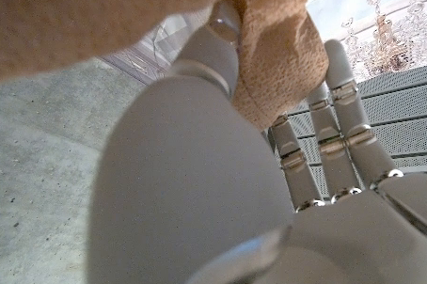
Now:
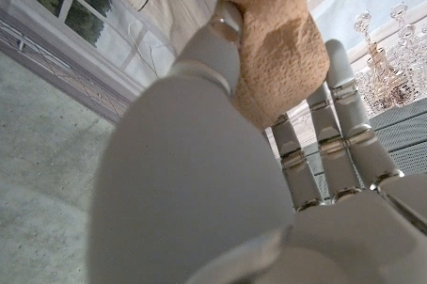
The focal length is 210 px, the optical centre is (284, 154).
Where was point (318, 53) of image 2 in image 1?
moved
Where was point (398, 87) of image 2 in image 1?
[397, 56]
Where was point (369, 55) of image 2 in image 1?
[375, 27]
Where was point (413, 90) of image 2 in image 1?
[410, 60]
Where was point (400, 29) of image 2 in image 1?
[410, 5]
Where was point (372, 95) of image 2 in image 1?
[372, 62]
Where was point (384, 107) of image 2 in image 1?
[380, 72]
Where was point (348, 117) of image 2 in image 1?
moved
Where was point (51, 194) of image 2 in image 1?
[55, 132]
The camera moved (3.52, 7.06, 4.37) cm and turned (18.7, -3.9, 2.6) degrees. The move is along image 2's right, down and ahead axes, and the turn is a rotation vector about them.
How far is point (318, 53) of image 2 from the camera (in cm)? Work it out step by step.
In image 1: it moved, so can't triangulate
Depth by eye ≈ 11.1 cm
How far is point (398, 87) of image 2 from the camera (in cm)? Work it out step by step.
In image 1: (397, 56)
Lens distortion: small, but non-square pixels can throw off triangulation
Depth by eye ≈ 42.2 cm
